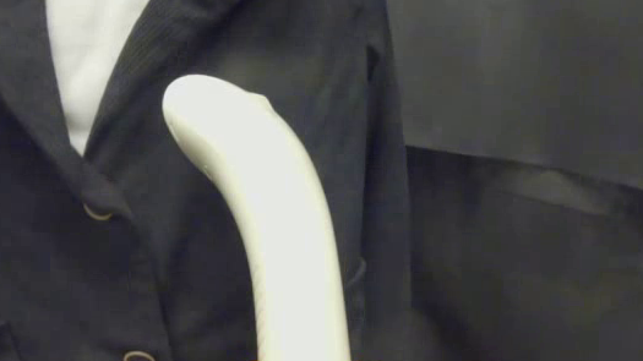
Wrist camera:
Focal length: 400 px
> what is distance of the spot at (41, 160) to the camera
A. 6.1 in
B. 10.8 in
A
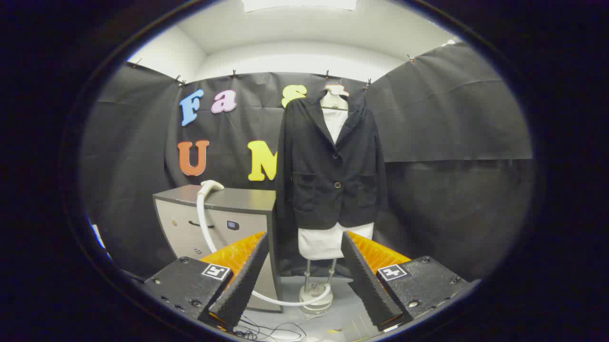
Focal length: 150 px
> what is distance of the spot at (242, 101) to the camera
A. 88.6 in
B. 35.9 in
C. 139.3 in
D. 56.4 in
B
